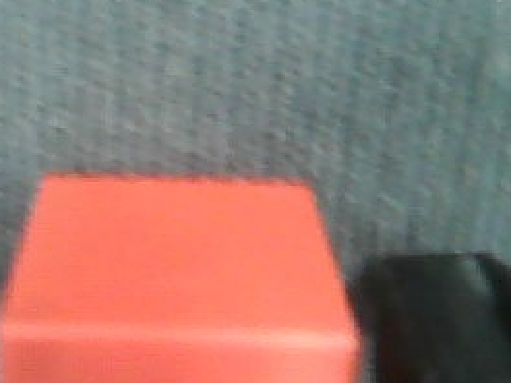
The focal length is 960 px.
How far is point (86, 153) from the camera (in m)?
0.12
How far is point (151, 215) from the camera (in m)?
0.11
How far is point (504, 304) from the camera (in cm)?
10.2
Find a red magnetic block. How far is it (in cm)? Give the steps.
Pixel: (180, 341)
Endpoints: (0, 367), (357, 367)
Size in pixels = 357 - 0 = 357 px
Real size ≈ 3.4 cm
Depth = focal length * real size / size in pixels = 960 * 3.4 / 357 = 9.1 cm
